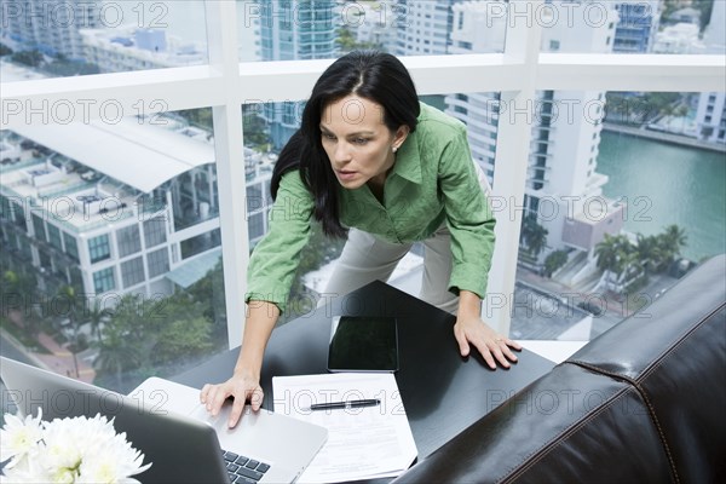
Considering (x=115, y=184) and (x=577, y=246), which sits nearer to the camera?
(x=115, y=184)

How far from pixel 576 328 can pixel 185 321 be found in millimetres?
1599

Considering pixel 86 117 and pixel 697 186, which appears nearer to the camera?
pixel 86 117

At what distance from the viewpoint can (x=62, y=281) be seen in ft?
8.01

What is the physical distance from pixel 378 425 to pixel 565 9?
183 centimetres

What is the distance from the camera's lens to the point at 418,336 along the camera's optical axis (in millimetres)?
1584

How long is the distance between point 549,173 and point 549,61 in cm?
47

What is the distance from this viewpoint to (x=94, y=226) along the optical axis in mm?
2414

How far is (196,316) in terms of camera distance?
2686mm

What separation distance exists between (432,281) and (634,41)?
1190mm

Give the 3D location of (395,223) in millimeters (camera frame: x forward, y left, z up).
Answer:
(1953, -86, 50)

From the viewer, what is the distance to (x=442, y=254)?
228 centimetres

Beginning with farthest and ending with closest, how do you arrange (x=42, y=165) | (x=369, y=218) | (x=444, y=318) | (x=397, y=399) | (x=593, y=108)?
(x=593, y=108) → (x=42, y=165) → (x=369, y=218) → (x=444, y=318) → (x=397, y=399)

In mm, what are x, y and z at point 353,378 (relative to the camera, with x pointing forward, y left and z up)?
(1444, 18, -270)

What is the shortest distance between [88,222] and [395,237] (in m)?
1.06

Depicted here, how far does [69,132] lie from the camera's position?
2.32 metres

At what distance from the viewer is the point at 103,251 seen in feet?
8.03

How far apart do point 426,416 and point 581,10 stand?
1.80m

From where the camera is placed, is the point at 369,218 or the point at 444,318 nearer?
the point at 444,318

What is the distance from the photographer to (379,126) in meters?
1.67

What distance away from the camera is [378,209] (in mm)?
1930

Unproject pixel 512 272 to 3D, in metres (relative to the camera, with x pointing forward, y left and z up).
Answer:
(2.80, -0.57, -0.12)

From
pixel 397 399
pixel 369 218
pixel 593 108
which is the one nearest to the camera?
pixel 397 399
